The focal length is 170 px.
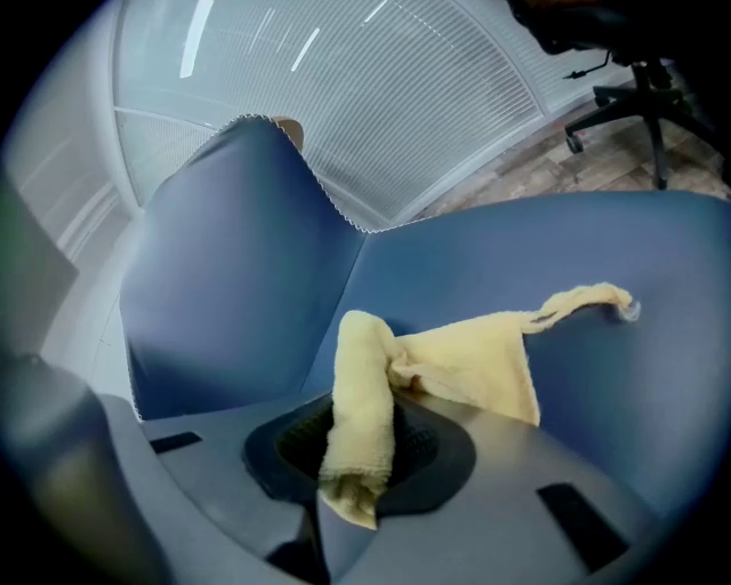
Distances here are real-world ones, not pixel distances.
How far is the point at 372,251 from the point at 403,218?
923 millimetres

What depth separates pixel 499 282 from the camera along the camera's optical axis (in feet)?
0.275

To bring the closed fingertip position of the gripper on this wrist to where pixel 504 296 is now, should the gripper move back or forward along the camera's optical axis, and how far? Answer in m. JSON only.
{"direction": "back", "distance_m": 0.027}

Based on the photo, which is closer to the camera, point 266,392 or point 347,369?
point 347,369

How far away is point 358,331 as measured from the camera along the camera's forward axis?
0.349ft

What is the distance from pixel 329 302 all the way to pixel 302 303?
3.7 cm

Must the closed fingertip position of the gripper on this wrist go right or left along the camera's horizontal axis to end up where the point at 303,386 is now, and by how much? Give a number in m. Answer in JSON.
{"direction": "left", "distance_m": 0.084}

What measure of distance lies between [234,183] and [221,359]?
0.213 m

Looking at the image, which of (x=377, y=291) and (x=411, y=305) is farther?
(x=377, y=291)

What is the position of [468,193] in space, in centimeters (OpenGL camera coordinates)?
(45.9, 47.3, -63.3)

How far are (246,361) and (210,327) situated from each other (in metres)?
0.063

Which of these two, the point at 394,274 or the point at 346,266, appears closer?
the point at 394,274

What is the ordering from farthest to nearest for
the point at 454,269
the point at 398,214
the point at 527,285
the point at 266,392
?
1. the point at 398,214
2. the point at 266,392
3. the point at 454,269
4. the point at 527,285

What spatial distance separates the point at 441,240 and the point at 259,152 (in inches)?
8.62

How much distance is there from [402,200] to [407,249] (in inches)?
36.37

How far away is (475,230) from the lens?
0.108m

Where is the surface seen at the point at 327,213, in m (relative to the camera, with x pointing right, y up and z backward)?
(-0.050, 0.114, -0.210)

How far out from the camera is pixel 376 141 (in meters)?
0.630

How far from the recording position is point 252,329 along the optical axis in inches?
7.56

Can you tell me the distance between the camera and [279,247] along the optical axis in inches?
7.45

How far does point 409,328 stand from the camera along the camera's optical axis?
0.124 m

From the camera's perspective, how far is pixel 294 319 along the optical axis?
21.4 centimetres

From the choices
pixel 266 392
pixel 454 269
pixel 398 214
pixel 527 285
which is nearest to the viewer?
pixel 527 285

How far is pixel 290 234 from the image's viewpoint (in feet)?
0.631

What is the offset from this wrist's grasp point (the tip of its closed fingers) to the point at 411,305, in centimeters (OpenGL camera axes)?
(4.3, 4.8, -2.4)

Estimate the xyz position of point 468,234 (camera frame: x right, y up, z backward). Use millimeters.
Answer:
(75, 47, -111)

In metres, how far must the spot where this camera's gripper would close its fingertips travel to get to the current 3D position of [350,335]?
0.031
